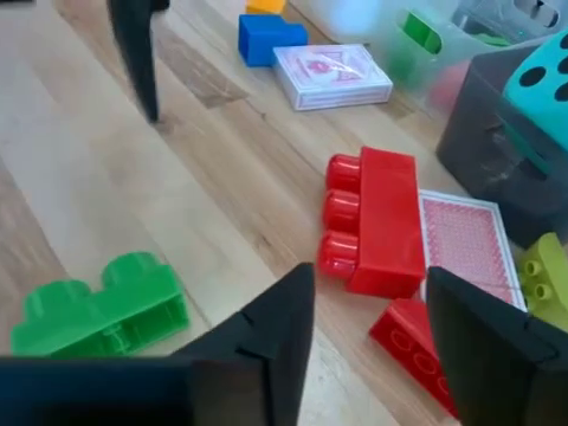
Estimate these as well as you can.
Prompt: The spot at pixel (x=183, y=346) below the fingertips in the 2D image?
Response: Yes.

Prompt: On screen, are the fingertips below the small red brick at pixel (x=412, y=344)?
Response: No.

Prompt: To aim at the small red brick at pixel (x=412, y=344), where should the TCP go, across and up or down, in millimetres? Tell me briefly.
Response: It needs 28 mm right and 73 mm down.

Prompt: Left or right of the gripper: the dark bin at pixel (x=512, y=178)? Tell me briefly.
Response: Right!

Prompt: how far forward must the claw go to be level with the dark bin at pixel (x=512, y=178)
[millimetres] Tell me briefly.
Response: 156 mm more.

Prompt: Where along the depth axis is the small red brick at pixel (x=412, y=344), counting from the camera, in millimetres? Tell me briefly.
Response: 192 mm or so.

